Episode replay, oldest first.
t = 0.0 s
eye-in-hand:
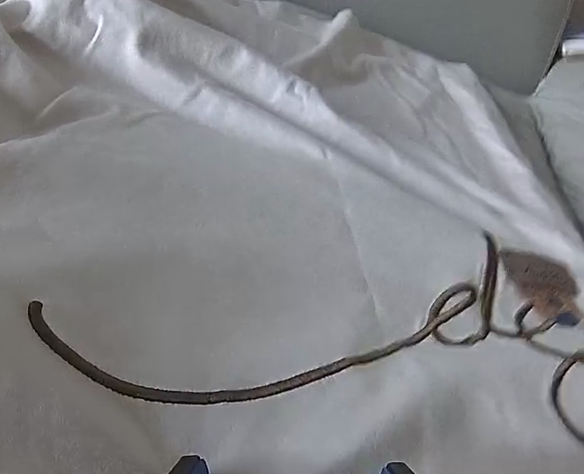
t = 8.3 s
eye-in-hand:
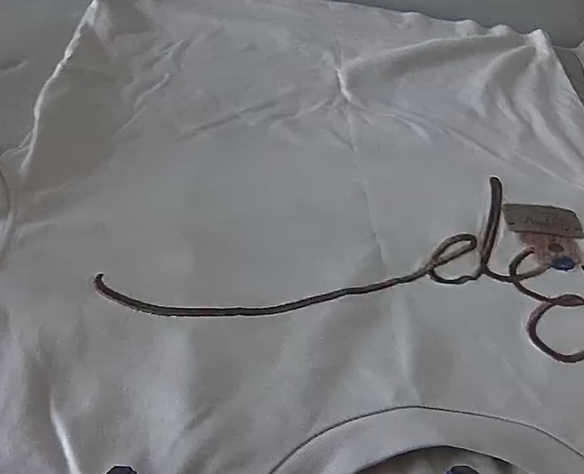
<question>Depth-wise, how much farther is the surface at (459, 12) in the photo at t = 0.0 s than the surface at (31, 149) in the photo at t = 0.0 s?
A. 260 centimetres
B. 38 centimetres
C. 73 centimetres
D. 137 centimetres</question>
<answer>B</answer>
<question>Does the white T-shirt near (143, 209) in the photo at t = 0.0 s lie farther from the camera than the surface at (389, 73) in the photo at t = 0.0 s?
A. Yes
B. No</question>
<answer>B</answer>
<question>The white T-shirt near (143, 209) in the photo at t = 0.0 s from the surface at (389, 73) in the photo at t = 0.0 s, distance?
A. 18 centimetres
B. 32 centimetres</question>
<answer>B</answer>
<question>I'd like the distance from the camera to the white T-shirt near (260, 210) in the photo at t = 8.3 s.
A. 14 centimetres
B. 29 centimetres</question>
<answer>B</answer>
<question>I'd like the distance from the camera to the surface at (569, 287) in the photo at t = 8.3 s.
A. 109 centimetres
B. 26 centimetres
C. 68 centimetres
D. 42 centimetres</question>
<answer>B</answer>
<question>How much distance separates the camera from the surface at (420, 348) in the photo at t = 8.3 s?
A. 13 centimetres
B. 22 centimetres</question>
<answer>B</answer>
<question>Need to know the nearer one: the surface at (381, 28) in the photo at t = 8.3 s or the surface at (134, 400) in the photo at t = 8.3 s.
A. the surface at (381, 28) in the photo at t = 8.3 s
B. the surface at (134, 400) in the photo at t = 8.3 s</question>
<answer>B</answer>
